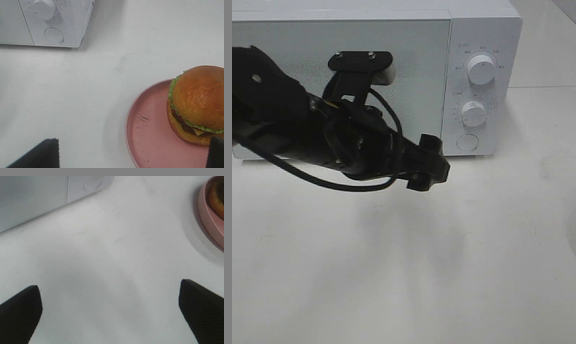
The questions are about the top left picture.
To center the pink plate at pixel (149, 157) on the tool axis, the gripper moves 2.7 centimeters to the right and 14.9 centimeters down.
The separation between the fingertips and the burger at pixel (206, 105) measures 21.2 centimeters.
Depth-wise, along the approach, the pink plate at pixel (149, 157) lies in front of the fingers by 20.9 centimeters.
